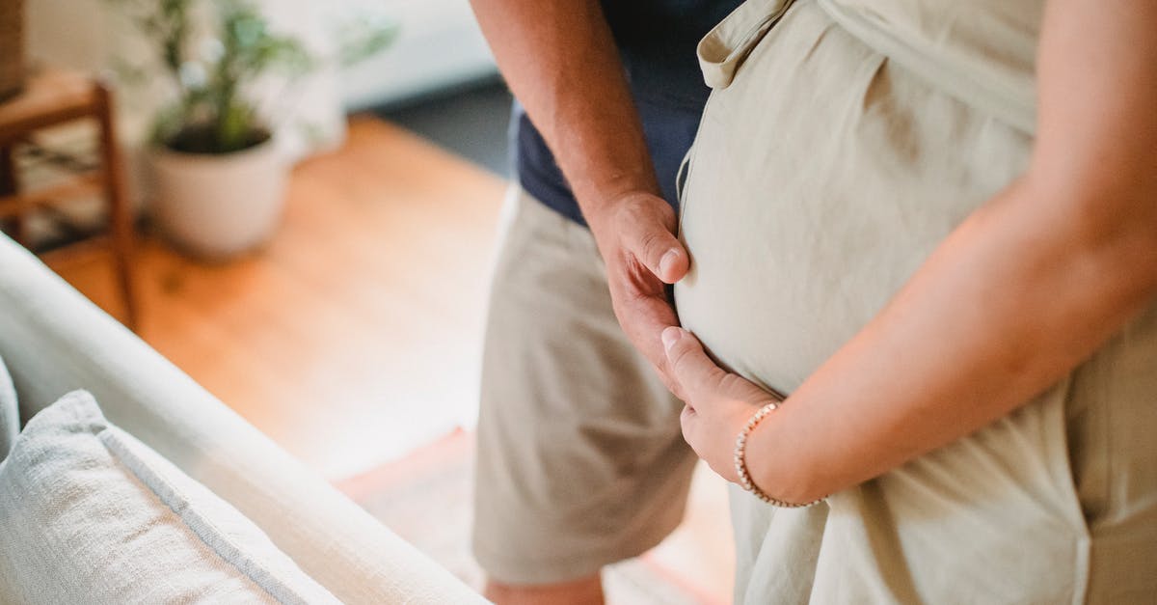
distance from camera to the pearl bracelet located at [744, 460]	4 ft
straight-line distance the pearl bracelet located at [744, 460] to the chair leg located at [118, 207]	5 ft
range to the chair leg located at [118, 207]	8 ft
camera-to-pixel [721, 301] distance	4 ft
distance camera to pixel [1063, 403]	4 ft
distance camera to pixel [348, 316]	9 ft
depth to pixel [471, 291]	9 ft
